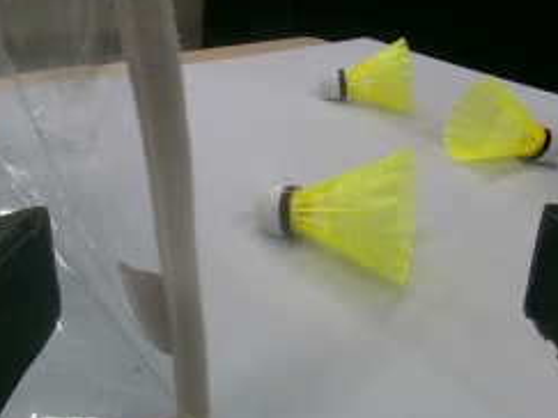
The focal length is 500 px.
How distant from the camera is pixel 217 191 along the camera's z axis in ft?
1.004

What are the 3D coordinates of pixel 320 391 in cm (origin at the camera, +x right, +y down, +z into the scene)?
(1.5, 6.9, 19.1)

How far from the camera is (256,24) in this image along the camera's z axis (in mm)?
1466

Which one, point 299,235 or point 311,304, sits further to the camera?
point 299,235

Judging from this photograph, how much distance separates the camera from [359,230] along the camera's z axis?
23.4 centimetres

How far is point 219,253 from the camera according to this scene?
0.255 meters

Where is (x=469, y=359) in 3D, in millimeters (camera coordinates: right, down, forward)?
(79, 63, 216)

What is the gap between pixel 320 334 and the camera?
0.217m

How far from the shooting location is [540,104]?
534mm

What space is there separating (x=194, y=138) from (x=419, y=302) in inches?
7.95

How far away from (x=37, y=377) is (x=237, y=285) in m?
0.094

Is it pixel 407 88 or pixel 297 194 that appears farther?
pixel 407 88

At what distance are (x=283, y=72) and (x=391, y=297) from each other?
0.349 m

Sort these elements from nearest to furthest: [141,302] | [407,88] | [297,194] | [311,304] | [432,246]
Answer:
[141,302], [311,304], [297,194], [432,246], [407,88]

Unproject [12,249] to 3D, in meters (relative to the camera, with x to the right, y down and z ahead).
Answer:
(-0.040, 0.006, 0.071)

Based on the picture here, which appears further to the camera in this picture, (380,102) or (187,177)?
(380,102)

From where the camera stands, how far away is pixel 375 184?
0.228 metres

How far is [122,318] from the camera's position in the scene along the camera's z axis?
206 millimetres

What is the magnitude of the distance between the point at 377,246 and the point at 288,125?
7.91 inches

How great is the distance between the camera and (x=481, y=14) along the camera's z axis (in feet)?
3.095

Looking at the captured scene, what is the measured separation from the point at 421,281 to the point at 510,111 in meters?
0.193

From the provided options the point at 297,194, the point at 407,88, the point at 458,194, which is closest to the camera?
the point at 297,194
